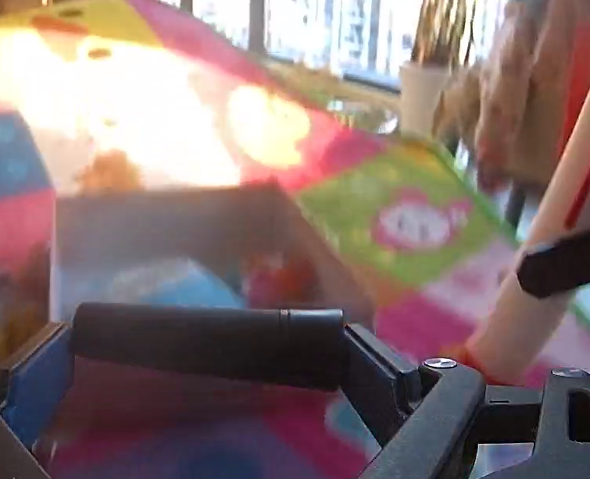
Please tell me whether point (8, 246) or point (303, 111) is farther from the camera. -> point (303, 111)
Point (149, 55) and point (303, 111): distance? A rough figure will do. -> 8in
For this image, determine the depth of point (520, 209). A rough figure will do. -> 48in
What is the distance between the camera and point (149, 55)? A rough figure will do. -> 26in
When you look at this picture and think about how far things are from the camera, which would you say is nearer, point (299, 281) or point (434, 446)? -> point (434, 446)
